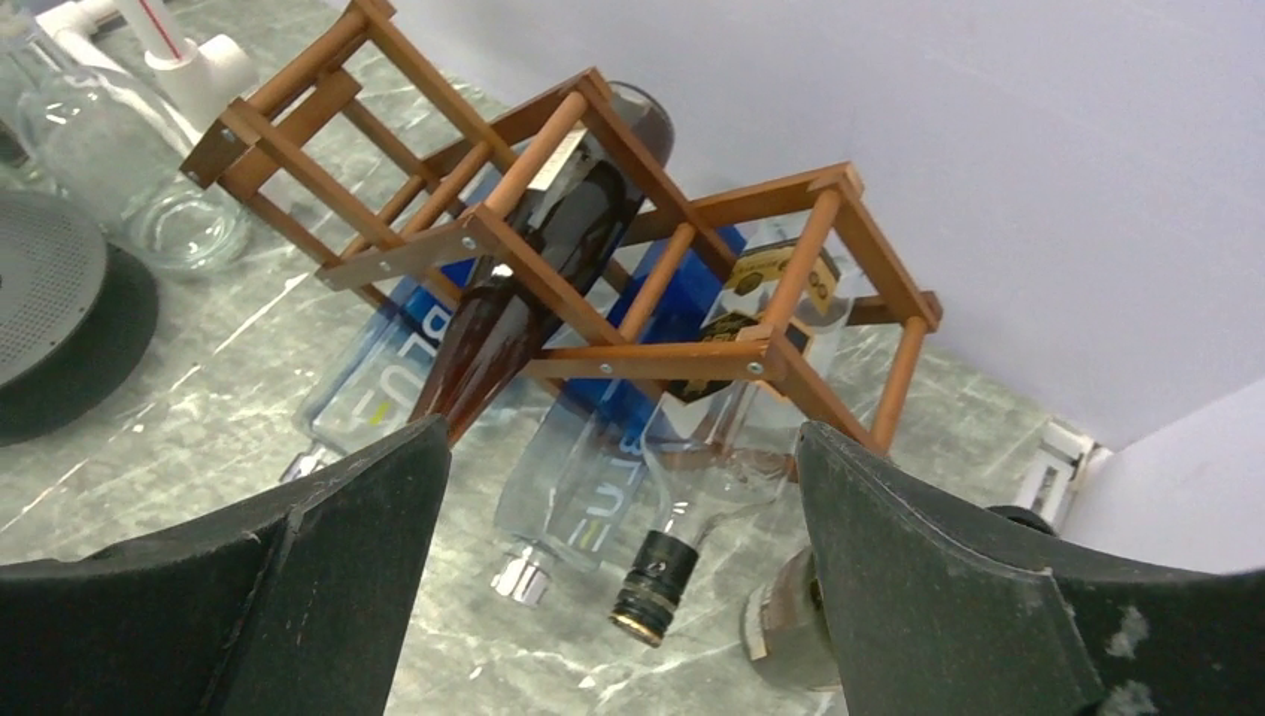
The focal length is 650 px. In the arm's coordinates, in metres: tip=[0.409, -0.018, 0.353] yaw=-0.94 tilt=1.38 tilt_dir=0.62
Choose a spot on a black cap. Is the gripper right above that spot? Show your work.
Black cap: pixel (658, 582)
Where the gripper would land: (616, 585)
Offset right in the image ≈ 0.021 m
Offset up in the image ≈ 0.001 m
Image right, in the arm's axes = (cos(yaw), sin(yaw)) = (cos(-0.94), sin(-0.94)) = (0.590, -0.808)
Image up, in the arm's axes = (-sin(yaw), cos(yaw)) = (0.808, 0.590)
Move = offset right × image right + offset up × image up = 0.021 × (0.590, -0.808) + 0.001 × (0.808, 0.590) = (0.013, -0.016) m
New position = tip + move = (0.409, -0.018) + (0.013, -0.016) = (0.422, -0.034) m
Distance to move = √(0.013² + (-0.016)²) = 0.021 m
Lined up (within 0.02 m)? 0.021 ≥ 0.02, so no
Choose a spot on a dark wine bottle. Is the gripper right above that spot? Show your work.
Dark wine bottle: pixel (516, 306)
Where the gripper would land: (616, 585)
Offset right in the image ≈ -0.064 m
Offset up in the image ≈ 0.158 m
Image right, in the arm's axes = (cos(yaw), sin(yaw)) = (cos(-0.94), sin(-0.94)) = (0.590, -0.808)
Image up, in the arm's axes = (-sin(yaw), cos(yaw)) = (0.808, 0.590)
Move = offset right × image right + offset up × image up = -0.064 × (0.590, -0.808) + 0.158 × (0.808, 0.590) = (0.090, 0.145) m
New position = tip + move = (0.409, -0.018) + (0.090, 0.145) = (0.499, 0.127) m
Distance to move = √(0.090² + 0.145²) = 0.171 m
Lined up (within 0.02 m)? 0.171 ≥ 0.02, so no
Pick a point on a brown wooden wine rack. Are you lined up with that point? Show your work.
Brown wooden wine rack: pixel (657, 282)
Where the gripper would land: (616, 585)
Offset right in the image ≈ 0.021 m
Offset up in the image ≈ 0.176 m
Image right, in the arm's axes = (cos(yaw), sin(yaw)) = (cos(-0.94), sin(-0.94)) = (0.590, -0.808)
Image up, in the arm's axes = (-sin(yaw), cos(yaw)) = (0.808, 0.590)
Move = offset right × image right + offset up × image up = 0.021 × (0.590, -0.808) + 0.176 × (0.808, 0.590) = (0.155, 0.087) m
New position = tip + move = (0.409, -0.018) + (0.155, 0.087) = (0.564, 0.069) m
Distance to move = √(0.155² + 0.087²) = 0.178 m
Lined up (within 0.02 m)? 0.178 ≥ 0.02, so no
